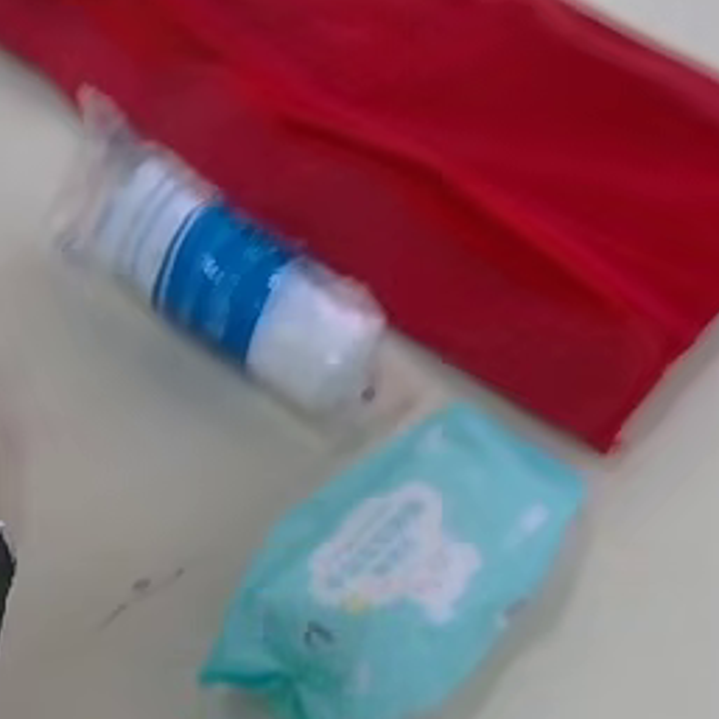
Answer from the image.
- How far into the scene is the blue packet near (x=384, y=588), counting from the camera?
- 23.0 centimetres from the camera.
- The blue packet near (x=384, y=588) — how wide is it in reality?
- About 5.2 centimetres.
